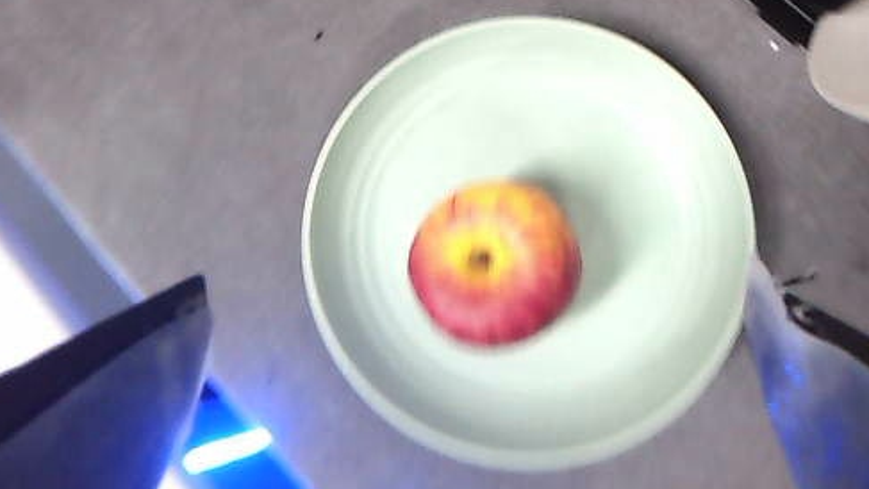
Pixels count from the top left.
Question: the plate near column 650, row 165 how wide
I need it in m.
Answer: 0.198 m

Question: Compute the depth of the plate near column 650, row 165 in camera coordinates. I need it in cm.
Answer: 37.0 cm

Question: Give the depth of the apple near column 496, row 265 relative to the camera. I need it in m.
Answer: 0.311 m

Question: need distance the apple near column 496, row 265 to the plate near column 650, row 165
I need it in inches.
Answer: 3.9 in

